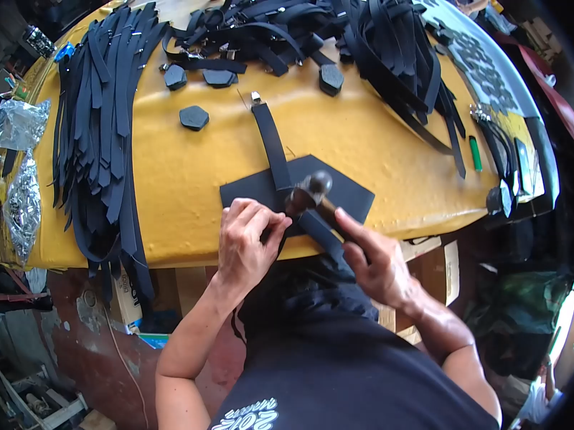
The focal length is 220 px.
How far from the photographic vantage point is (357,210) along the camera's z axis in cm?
31.8

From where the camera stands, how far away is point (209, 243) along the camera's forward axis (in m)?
0.310

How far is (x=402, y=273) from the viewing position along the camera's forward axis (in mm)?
241

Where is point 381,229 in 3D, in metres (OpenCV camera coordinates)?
(0.147, 0.021, 0.321)

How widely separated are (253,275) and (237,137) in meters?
0.206

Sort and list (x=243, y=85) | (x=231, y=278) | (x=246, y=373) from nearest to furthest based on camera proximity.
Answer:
1. (x=231, y=278)
2. (x=246, y=373)
3. (x=243, y=85)

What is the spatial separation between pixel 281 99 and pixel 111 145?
30.9 centimetres

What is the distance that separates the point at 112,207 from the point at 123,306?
856mm

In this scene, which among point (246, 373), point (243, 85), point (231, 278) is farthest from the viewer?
point (243, 85)

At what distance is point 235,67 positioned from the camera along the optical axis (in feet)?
1.061

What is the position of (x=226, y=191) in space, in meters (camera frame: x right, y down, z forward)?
(-0.087, -0.035, 0.313)

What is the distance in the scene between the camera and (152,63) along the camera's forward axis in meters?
0.320

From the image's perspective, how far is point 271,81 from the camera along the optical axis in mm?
332

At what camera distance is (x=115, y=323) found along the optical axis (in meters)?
0.955

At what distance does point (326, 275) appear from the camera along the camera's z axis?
48.0 cm

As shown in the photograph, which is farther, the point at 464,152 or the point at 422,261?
the point at 422,261

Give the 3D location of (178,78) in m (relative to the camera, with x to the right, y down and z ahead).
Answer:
(-0.186, -0.243, 0.299)

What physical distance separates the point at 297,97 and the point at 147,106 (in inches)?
10.93

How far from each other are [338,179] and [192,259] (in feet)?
0.824

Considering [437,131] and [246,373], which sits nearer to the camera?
[246,373]

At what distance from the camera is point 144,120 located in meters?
0.313

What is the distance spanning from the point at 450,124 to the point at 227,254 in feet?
1.562

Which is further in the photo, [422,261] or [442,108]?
[422,261]
